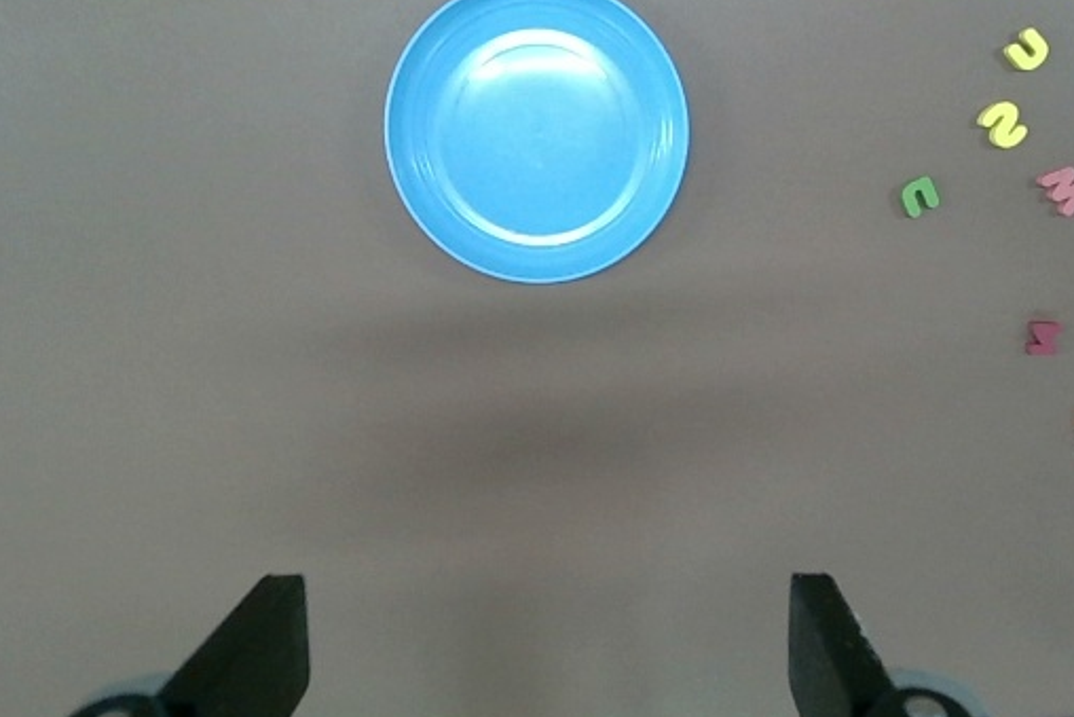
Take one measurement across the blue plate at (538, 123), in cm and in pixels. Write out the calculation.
Physical size ≈ 19.6 cm
Edges: (385, 130), (688, 130)
Size in pixels = 688 − 385 = 303 px
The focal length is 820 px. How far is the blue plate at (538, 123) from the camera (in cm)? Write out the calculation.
Distance = focal length × physical size ÷ size in pixels = 820 × 19.6 ÷ 303 = 53.0 cm
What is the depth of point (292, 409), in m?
0.584
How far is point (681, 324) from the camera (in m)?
0.587
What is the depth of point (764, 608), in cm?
63.5
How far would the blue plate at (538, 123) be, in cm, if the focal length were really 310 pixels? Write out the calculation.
Distance = focal length × physical size ÷ size in pixels = 310 × 19.6 ÷ 303 = 20.1 cm
